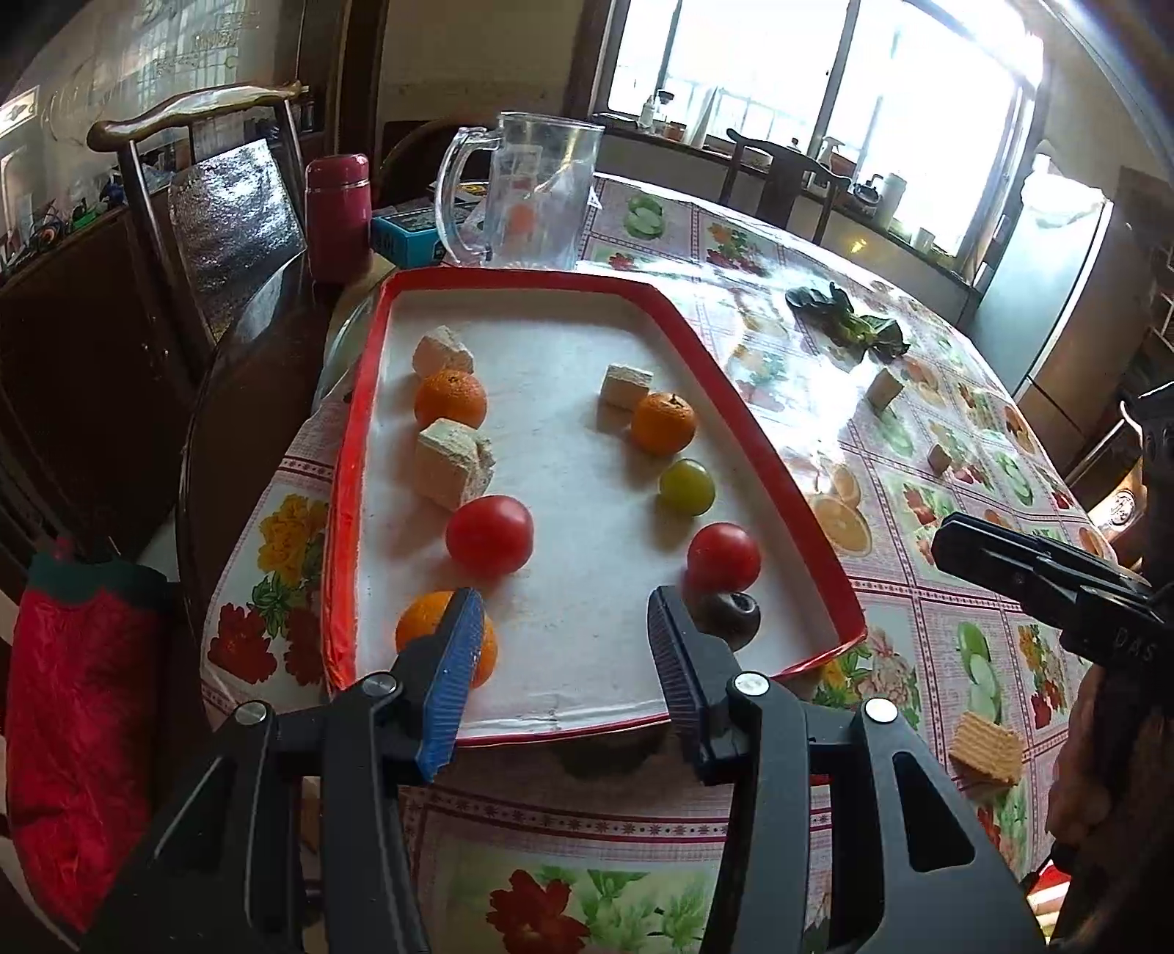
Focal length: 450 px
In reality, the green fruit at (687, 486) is 3.0 cm wide.
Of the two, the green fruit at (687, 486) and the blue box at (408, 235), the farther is the blue box.
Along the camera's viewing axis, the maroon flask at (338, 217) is 34.5 cm out.
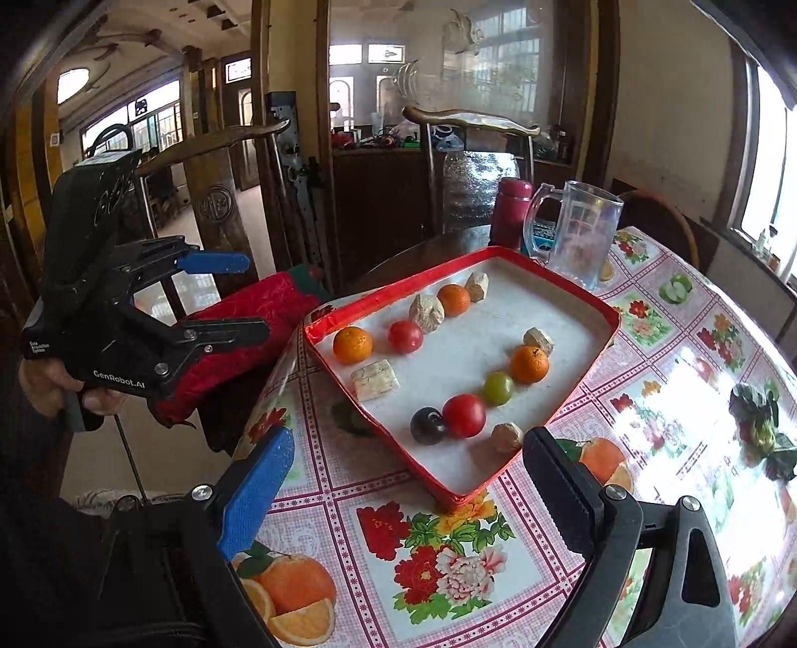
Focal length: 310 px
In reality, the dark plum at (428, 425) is 2.5 cm wide.
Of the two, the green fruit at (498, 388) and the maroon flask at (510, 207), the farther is the maroon flask.
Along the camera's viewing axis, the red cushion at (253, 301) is 67.5 cm out.
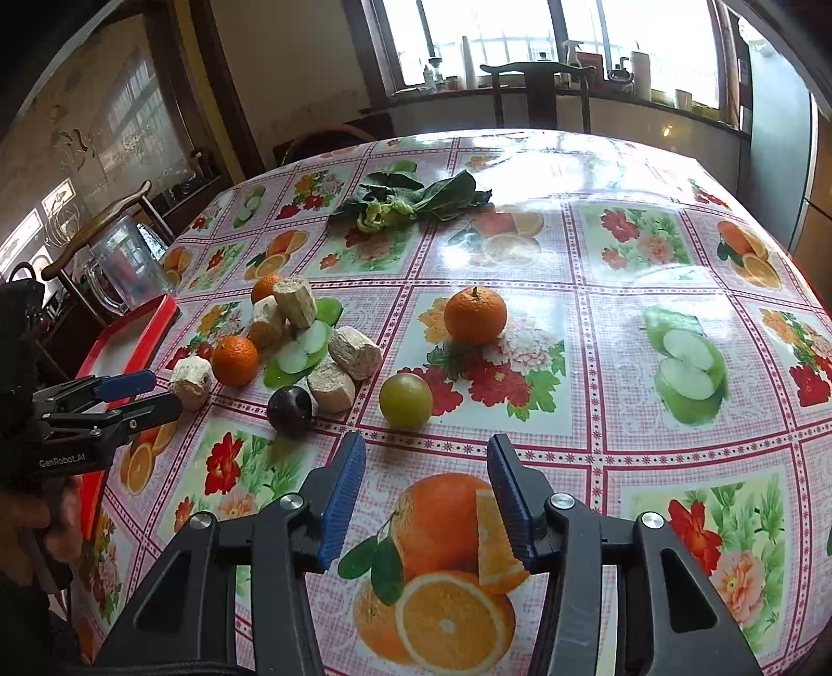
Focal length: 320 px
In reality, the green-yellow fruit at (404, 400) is 2.6 cm wide.
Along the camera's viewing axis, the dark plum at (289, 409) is 15.6 cm out.
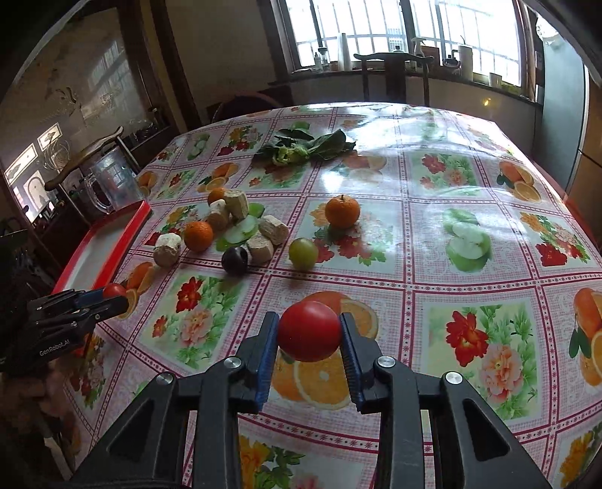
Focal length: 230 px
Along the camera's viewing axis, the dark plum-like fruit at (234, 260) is 20.9 cm out.
